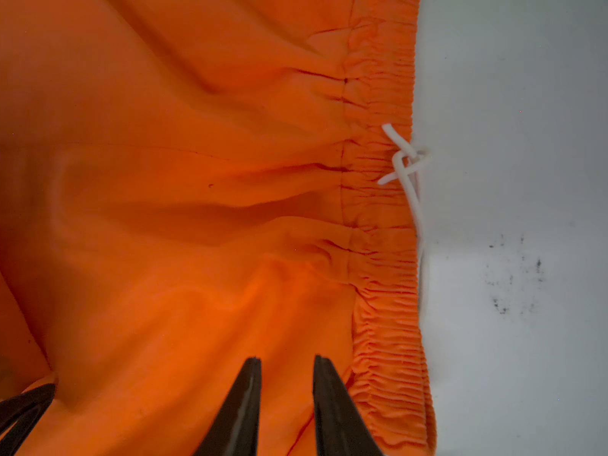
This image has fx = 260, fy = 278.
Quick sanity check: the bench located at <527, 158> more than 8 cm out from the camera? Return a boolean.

True

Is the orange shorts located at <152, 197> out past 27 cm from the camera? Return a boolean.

False

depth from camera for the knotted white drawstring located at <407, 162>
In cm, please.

In camera coordinates, the knotted white drawstring located at <407, 162> has a depth of 17.5 cm.

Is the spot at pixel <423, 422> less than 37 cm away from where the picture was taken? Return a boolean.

True

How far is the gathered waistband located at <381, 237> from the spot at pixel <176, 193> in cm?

The actual distance between the gathered waistband located at <381, 237> and the spot at pixel <176, 193> is close to 13.7 cm.

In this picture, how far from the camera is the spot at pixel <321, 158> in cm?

The spot at pixel <321, 158> is at a depth of 16.6 cm.

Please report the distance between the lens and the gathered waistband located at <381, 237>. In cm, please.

The camera is separated from the gathered waistband located at <381, 237> by 17.0 cm.

